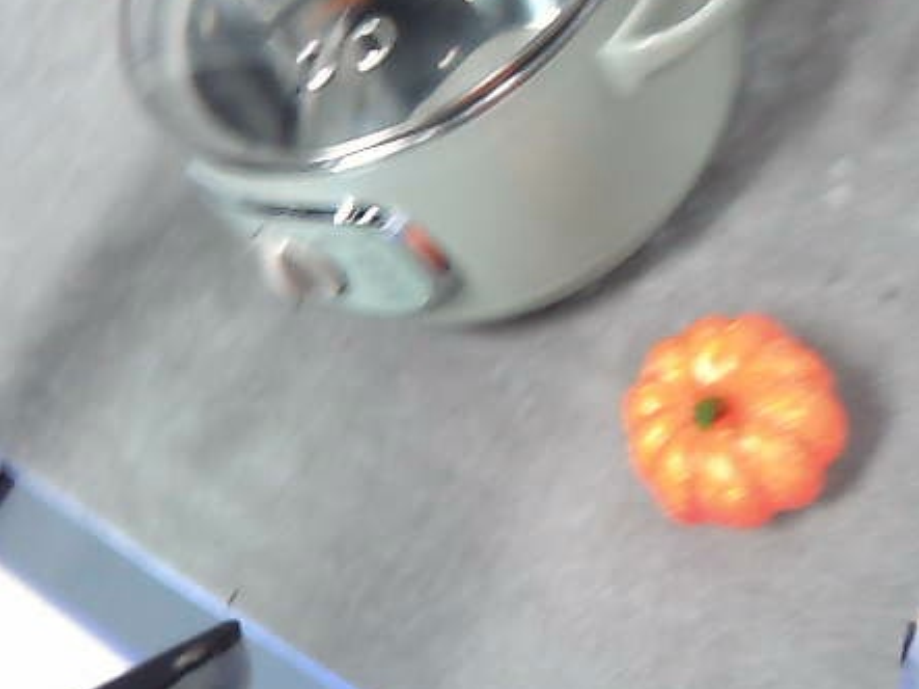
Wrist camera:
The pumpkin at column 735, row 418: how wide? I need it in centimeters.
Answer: 7.9cm
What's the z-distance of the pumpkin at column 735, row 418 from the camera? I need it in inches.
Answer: 13.2in
